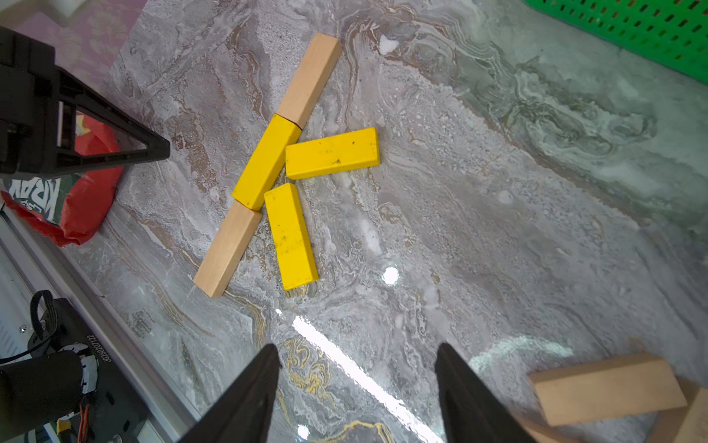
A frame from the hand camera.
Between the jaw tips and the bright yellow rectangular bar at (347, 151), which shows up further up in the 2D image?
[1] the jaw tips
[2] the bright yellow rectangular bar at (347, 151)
[2]

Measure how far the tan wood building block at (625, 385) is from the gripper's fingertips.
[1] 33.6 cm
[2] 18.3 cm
[2]

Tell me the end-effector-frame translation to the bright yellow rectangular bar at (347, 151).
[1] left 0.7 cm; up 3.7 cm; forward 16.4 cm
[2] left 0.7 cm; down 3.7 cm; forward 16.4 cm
[1]

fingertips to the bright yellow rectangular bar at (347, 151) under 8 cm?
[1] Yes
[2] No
[2]

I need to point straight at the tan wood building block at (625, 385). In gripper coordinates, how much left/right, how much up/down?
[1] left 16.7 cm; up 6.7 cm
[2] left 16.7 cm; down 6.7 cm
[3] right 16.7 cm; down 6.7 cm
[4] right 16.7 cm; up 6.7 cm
[3]

